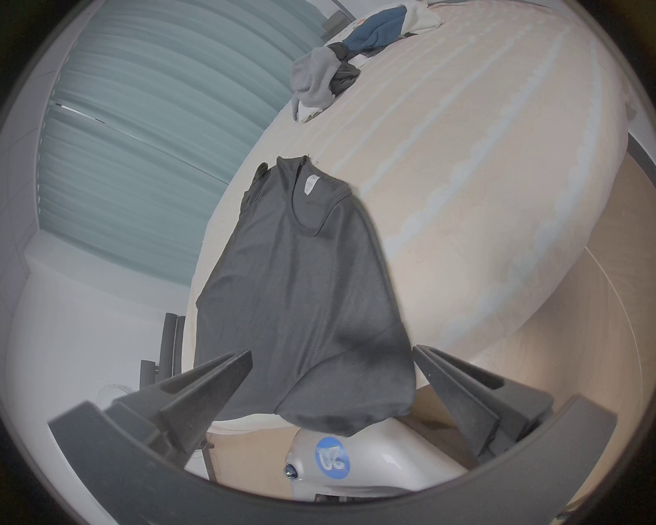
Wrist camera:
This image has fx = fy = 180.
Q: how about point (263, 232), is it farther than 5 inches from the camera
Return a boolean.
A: True
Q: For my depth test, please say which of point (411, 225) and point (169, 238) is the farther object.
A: point (169, 238)
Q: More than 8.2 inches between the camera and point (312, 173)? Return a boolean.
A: True
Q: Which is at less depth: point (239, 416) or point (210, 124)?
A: point (239, 416)
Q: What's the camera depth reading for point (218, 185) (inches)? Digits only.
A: 55.2
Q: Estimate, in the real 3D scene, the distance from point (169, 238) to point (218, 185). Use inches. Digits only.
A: 36.3
